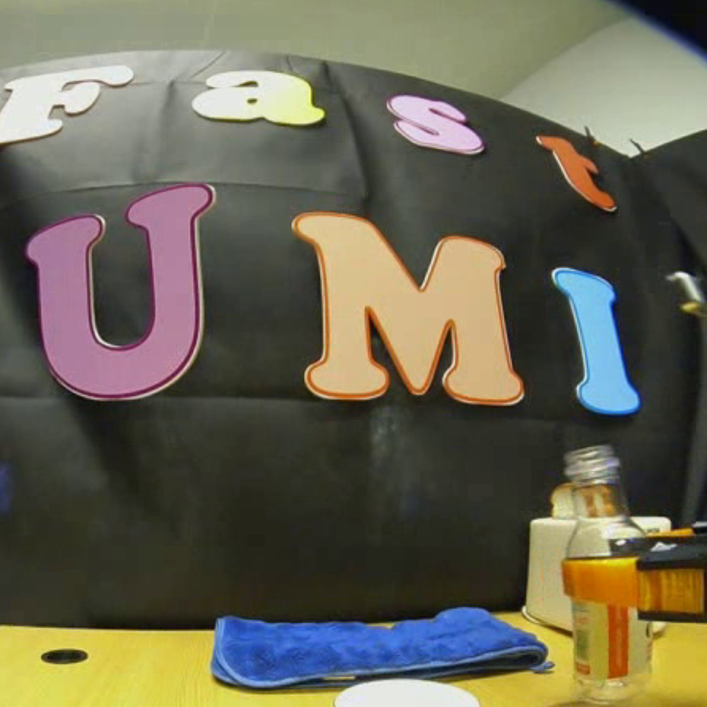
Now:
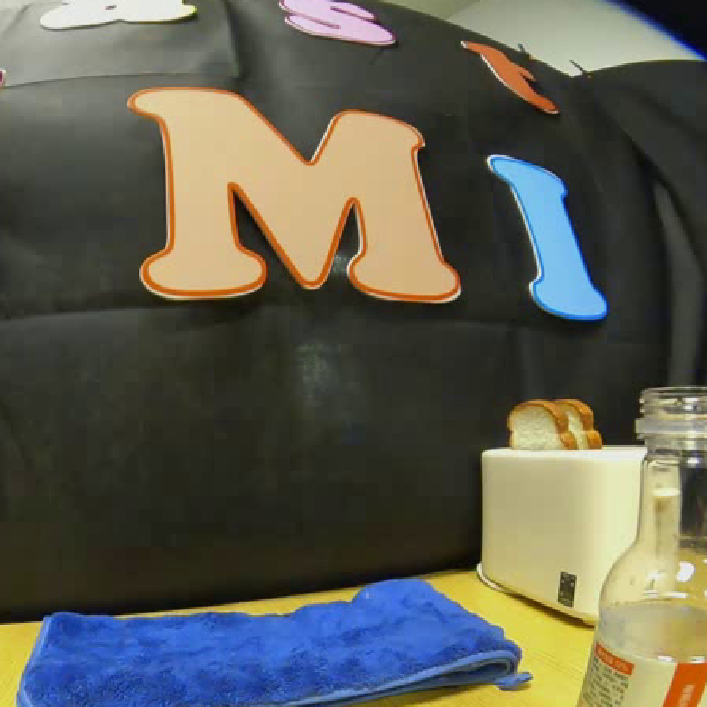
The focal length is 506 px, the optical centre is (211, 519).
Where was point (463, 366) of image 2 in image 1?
[522, 454]
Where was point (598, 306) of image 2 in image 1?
[631, 402]
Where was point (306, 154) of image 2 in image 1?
[419, 281]
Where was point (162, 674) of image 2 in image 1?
[324, 648]
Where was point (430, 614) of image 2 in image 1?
[487, 627]
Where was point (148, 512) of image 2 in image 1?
[288, 551]
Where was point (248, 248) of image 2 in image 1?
[377, 361]
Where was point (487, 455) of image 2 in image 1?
[534, 523]
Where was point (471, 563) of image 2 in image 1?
[518, 606]
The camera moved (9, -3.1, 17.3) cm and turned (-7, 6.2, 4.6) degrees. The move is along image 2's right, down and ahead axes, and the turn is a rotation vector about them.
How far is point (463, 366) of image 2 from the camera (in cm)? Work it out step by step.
In image 1: (522, 454)
Lens distortion: too large to triangulate
Depth by eye ≈ 46.5 cm
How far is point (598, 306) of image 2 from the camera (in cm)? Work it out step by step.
In image 1: (631, 402)
Lens distortion: too large to triangulate
Depth by eye ≈ 46.3 cm
